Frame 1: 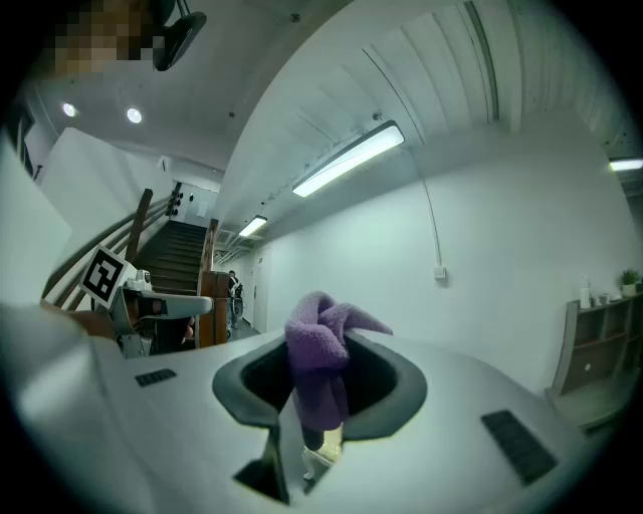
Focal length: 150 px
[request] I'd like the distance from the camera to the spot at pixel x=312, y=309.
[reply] 0.3 feet
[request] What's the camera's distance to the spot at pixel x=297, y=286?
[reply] 7.6 feet
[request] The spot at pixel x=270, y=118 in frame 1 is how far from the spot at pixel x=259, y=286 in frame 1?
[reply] 11.1 feet
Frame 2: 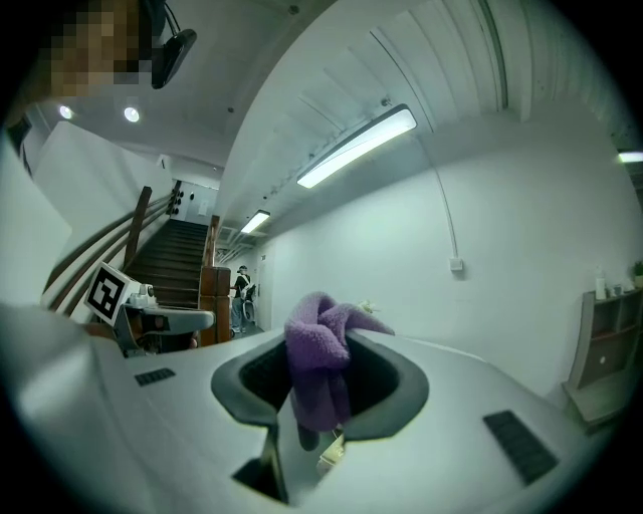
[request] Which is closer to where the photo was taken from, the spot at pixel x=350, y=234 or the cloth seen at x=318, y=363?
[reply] the cloth seen at x=318, y=363
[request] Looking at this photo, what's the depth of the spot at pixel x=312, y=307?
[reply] 0.3 feet
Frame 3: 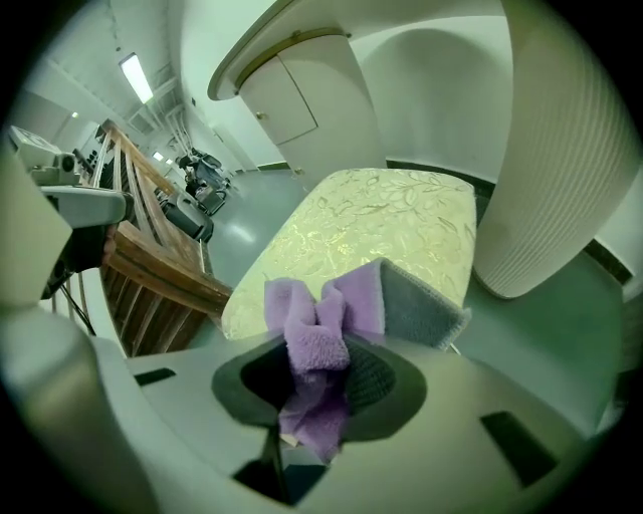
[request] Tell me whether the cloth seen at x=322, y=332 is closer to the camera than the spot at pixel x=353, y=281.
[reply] yes
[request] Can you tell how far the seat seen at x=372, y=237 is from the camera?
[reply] 0.5 feet
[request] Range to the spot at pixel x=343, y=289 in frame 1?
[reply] 5.4 feet
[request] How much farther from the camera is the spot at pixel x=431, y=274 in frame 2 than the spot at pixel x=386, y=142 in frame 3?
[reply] 1.0 feet
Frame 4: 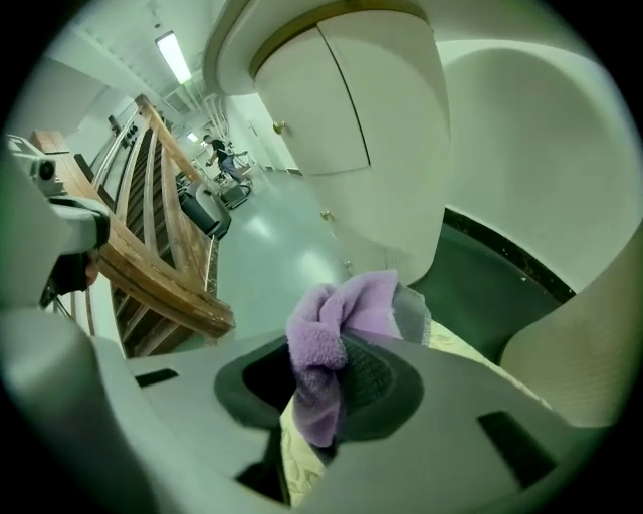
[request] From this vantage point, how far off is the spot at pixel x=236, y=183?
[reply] 7.0 feet
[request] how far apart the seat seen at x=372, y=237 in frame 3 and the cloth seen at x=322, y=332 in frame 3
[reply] 0.3 feet
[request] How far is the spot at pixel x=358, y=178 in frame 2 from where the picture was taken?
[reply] 5.4 feet
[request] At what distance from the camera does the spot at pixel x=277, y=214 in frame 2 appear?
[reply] 9.7 feet
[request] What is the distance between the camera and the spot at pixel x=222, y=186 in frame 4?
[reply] 6.6 feet
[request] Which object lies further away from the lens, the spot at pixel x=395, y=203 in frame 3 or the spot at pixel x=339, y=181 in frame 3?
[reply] the spot at pixel x=339, y=181 in frame 3
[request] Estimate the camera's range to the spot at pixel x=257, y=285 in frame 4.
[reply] 2.9 feet
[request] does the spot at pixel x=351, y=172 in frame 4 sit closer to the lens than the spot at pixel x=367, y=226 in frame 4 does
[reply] yes
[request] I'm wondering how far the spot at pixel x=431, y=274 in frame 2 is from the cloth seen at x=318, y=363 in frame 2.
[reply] 4.2 feet
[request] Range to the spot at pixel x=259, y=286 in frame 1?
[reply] 11.5 feet
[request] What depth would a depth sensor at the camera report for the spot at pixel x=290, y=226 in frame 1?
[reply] 9.0 feet
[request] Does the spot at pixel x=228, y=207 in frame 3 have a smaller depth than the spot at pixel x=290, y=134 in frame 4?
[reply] no
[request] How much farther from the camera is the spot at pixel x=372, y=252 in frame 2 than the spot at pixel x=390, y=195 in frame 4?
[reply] 3.8 feet
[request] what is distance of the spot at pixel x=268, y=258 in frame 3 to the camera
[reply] 0.7 feet
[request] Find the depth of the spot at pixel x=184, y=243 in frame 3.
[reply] 3.7 feet
